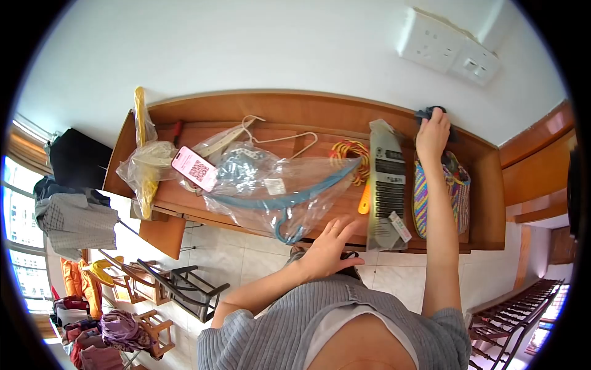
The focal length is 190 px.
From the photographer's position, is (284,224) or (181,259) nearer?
(284,224)

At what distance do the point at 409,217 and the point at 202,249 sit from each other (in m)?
1.565

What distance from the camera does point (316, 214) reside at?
41.9 cm

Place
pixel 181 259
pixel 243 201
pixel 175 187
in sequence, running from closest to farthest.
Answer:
1. pixel 243 201
2. pixel 175 187
3. pixel 181 259

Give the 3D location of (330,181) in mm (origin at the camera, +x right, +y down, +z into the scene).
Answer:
(76, -25, 395)

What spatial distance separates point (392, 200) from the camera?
39.8 cm

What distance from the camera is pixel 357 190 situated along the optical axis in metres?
0.447

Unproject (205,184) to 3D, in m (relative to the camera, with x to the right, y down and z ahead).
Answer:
(-0.237, -0.024, 0.465)

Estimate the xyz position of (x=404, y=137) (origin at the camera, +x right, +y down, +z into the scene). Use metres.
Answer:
(0.302, -0.154, 0.440)

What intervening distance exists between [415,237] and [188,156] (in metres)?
0.640

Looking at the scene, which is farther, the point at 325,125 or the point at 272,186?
the point at 325,125

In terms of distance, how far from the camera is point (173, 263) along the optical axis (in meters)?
1.501

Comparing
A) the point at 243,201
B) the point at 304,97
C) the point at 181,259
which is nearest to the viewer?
the point at 304,97

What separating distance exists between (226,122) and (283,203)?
13.12 inches

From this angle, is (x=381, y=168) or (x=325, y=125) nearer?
(x=381, y=168)

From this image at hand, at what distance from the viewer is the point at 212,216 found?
454mm

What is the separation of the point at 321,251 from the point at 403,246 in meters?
0.234

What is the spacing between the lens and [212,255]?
4.818ft

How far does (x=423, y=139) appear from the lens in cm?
29.4

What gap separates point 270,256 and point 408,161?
1335 millimetres

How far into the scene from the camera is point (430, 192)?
296 millimetres

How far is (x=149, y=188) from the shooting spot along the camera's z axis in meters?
0.463

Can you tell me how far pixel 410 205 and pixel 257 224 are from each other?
389 millimetres
